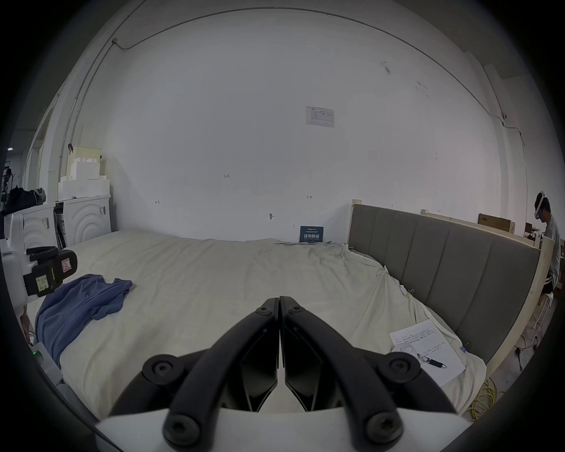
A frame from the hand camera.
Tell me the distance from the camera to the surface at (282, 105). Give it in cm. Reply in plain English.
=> Depth: 104.9 cm.
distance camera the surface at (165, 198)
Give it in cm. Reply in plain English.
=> About 114.9 cm.
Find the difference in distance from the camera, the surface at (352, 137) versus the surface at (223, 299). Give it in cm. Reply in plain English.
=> 62.7 cm.
